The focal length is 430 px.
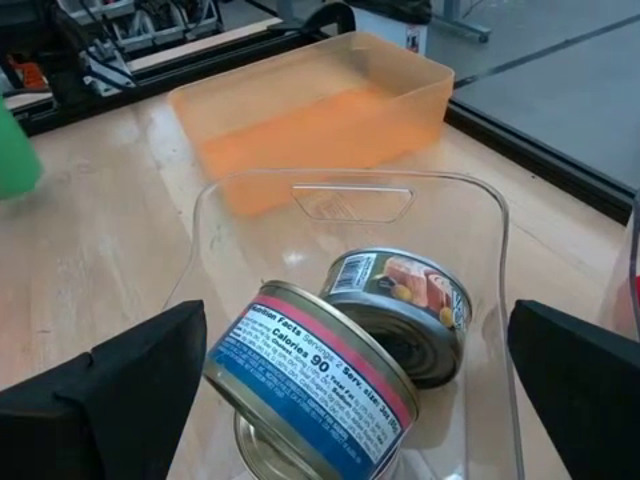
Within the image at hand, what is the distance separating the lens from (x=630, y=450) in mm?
70

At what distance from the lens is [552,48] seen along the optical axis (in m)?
2.62

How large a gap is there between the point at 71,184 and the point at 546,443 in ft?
1.69

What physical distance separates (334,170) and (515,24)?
126.55 inches

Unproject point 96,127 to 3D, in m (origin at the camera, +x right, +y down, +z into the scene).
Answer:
(-0.312, -0.157, 0.594)

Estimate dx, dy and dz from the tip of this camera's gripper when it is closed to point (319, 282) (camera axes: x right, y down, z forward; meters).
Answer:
(-0.010, 0.013, 0.223)

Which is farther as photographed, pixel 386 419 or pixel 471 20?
pixel 471 20

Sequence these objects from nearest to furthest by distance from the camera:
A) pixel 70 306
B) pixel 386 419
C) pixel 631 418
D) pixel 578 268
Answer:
pixel 631 418 → pixel 386 419 → pixel 578 268 → pixel 70 306

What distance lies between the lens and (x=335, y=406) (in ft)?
0.47

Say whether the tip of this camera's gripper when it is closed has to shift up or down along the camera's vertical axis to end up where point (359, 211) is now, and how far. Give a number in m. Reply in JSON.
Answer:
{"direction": "up", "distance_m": 0.045}

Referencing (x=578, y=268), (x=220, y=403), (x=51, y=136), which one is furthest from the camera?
(x=51, y=136)

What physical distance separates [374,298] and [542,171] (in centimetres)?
27.1

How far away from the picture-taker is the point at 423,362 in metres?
0.22

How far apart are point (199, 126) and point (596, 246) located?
0.41m

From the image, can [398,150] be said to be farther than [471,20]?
No

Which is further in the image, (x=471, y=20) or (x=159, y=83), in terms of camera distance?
(x=471, y=20)

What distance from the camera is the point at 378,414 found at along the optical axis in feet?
0.48

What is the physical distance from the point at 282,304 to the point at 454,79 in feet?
1.10

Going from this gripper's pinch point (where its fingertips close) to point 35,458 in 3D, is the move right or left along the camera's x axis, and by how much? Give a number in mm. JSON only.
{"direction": "left", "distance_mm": 43}

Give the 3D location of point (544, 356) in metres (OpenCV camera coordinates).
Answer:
(0.047, 0.025, 0.090)

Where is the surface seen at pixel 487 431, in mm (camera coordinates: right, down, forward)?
(92, 105, 236)

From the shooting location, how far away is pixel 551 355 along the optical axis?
3.47 inches

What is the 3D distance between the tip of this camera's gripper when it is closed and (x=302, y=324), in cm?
4.8

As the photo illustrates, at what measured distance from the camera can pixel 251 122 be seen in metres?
0.53

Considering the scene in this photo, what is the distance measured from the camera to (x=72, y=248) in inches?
15.81

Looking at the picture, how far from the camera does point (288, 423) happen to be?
141 mm
